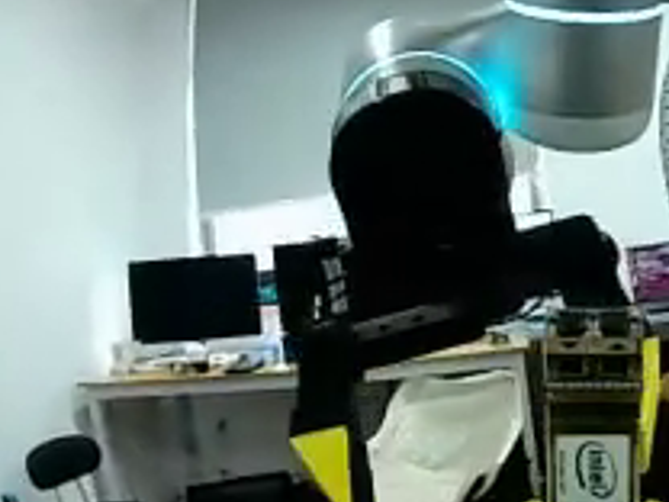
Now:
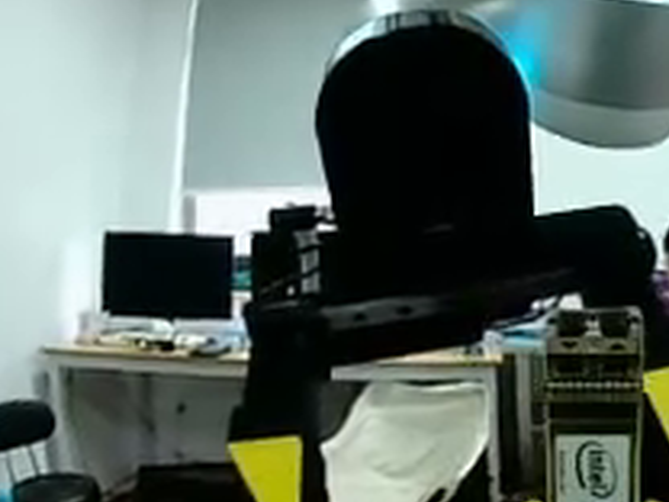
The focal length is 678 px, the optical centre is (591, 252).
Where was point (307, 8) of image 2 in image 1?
[302, 24]
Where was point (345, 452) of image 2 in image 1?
[385, 450]
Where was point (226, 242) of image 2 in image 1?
[248, 260]
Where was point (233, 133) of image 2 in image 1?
[243, 154]
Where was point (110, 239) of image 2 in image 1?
[134, 270]
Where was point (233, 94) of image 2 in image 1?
[239, 115]
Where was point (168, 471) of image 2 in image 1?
[215, 488]
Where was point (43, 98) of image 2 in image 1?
[53, 141]
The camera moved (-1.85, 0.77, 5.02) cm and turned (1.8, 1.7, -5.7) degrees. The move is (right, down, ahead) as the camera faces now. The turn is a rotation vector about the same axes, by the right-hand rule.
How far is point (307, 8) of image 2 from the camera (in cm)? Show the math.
Same point in image 1: (302, 24)
Lens distortion: too large to triangulate
Depth ≈ 287.4 cm
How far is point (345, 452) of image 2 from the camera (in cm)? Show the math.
Same point in image 1: (385, 450)
Lens distortion: too large to triangulate
Depth ≈ 189.0 cm
